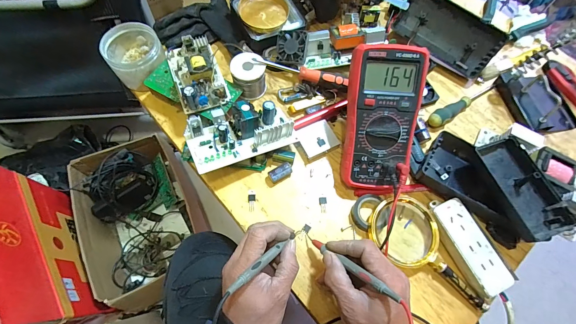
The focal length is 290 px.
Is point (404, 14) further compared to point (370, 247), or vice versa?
point (404, 14)

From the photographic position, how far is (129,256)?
81.2 centimetres

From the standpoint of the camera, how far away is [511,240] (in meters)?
0.382

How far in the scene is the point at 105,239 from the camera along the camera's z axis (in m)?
0.789

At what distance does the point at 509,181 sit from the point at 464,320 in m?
0.186

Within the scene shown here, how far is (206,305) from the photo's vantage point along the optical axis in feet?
1.249

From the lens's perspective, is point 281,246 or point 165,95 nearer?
point 281,246

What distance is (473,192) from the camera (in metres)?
0.399

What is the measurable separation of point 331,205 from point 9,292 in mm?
558

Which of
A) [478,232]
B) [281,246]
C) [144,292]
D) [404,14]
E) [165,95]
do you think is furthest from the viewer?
[144,292]

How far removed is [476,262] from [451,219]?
56 mm

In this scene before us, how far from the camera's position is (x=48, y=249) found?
63.2cm

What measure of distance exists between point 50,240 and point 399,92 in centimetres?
79.1

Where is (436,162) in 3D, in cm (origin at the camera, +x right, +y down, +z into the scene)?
(21.4, 0.1, 41.2)

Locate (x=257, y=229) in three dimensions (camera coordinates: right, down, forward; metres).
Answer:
(-0.033, 0.074, 0.314)

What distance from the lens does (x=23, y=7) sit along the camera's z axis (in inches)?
22.70

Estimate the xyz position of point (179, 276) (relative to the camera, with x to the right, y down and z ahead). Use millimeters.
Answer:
(-149, 157, 393)

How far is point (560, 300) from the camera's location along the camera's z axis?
0.853 metres

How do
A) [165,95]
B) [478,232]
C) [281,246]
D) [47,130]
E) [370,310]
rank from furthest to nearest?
1. [47,130]
2. [165,95]
3. [478,232]
4. [281,246]
5. [370,310]

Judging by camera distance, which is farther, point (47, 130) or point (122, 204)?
point (47, 130)

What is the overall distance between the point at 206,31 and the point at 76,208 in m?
0.572

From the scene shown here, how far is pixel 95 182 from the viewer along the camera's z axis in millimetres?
780

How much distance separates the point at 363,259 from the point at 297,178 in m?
0.151
